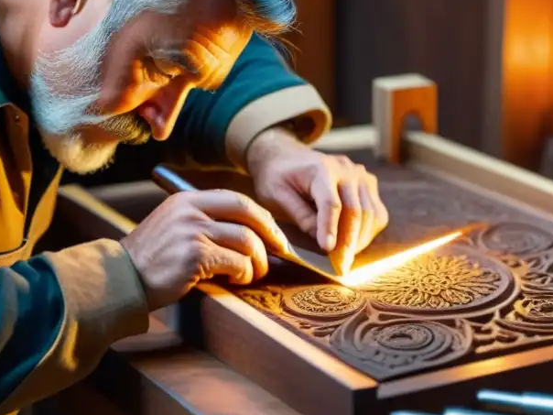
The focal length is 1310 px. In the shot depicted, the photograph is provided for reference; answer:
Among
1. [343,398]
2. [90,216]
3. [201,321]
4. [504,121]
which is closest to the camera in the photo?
[343,398]

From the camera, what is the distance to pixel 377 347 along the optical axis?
1.51m

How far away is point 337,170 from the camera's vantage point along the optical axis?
1917 millimetres

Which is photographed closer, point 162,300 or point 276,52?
point 162,300

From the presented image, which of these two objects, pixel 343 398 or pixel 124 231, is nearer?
pixel 343 398

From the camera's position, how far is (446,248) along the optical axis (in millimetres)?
1840

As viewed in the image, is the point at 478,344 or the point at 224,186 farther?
the point at 224,186

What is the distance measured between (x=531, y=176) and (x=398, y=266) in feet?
1.21

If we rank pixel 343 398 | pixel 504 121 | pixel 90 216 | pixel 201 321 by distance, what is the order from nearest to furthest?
pixel 343 398 < pixel 201 321 < pixel 90 216 < pixel 504 121

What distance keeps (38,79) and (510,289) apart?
0.66 meters

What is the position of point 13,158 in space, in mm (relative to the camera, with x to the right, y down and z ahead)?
(-360, -68, 1785)

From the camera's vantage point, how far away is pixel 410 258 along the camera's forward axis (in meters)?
1.81

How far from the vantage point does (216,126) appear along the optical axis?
6.93 feet

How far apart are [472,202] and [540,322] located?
0.48 m

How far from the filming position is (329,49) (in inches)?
132

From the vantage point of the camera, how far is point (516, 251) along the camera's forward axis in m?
1.82

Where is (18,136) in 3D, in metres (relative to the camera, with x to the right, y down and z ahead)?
(-0.35, -0.10, 1.76)

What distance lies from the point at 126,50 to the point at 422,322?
490 mm

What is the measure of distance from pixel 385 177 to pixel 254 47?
1.02 ft

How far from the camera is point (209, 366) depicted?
5.30 feet

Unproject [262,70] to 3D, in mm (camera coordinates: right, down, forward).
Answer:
(-23, -226, 2158)

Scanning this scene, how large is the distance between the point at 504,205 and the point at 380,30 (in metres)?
1.25

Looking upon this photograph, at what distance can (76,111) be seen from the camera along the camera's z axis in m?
1.70
